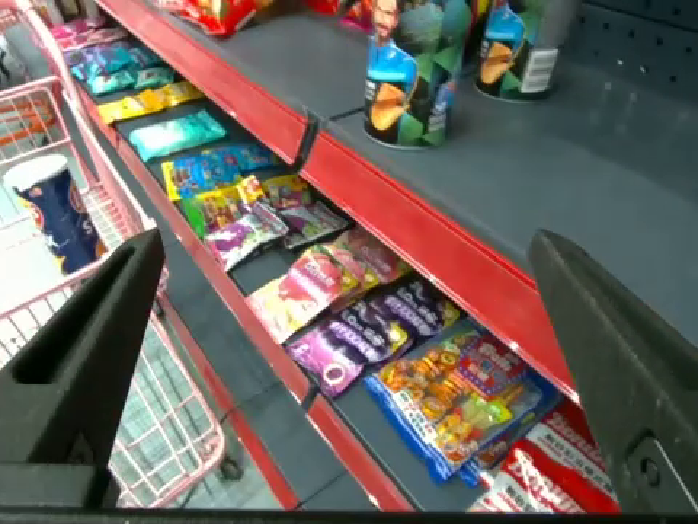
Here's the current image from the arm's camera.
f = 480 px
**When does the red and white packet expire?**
Can't tell from the photo.

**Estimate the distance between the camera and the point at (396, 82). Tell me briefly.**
318 millimetres or so.

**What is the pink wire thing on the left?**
It is a shopping cart with a dark blue canister in it.

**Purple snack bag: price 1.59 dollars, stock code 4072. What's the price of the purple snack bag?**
1.59 dollars.

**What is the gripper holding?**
Nothing, it's empty.

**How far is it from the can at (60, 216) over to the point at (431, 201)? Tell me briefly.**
They're about 442 millimetres apart.

